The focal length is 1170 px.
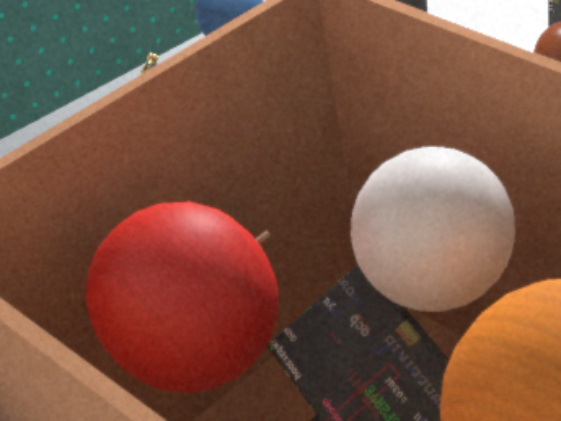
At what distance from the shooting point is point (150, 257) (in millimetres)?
391

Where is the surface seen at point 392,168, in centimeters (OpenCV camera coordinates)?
(3.7, -1.4, 39.0)

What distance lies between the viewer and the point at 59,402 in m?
0.354

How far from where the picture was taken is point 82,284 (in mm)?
456

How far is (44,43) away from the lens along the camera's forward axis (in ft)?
3.244

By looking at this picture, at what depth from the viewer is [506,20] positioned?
0.761 m

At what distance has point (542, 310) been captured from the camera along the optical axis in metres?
0.307

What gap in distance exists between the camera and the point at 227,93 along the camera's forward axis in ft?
1.547

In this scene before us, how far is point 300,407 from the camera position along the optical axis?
0.527 m

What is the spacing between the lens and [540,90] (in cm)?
41.6
